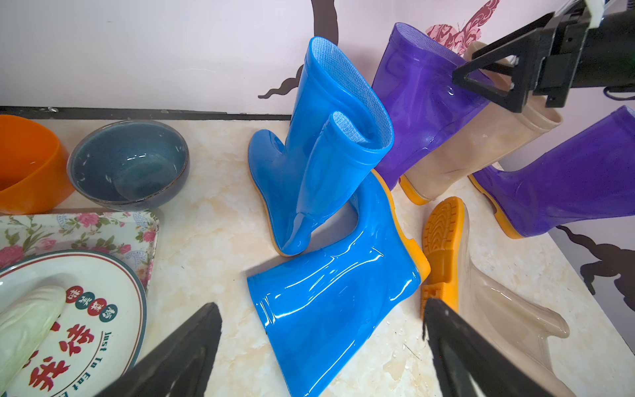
| Distance (the grey-blue bowl at (x=130, y=165), the floral tray at (x=86, y=226)) | 99 millimeters. |
| closer to camera (the floral tray at (x=86, y=226) vs the printed plate at (x=86, y=326)) | The printed plate. |
| farther object (the grey-blue bowl at (x=130, y=165) | point (x=344, y=157)) | The grey-blue bowl at (x=130, y=165). |
| point (x=117, y=302) or point (x=343, y=173) farther away | Point (x=117, y=302). |
| camera depth of point (x=558, y=310) | 473 millimeters. |
